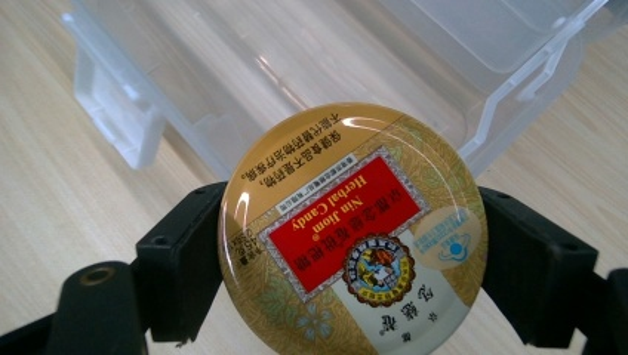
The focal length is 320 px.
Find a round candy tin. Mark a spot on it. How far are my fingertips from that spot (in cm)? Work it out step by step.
Where the fingertips would meet: at (338, 196), depth ≈ 11.2 cm
Round candy tin: at (354, 240), depth ≈ 7.1 cm
Ahead = object depth − fingertip depth = 7.1 − 11.2 = -4.1 cm
Right of the fingertips ≈ 0.0 cm
Down from the fingertips ≈ 0.7 cm
Distance = √(ahead² + right² + down²) = √((-4.1)² + 0.0² + 0.7²) = 4.2 cm
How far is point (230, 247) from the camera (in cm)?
7.1
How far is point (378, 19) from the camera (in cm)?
28.7
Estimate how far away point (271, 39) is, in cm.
27.6
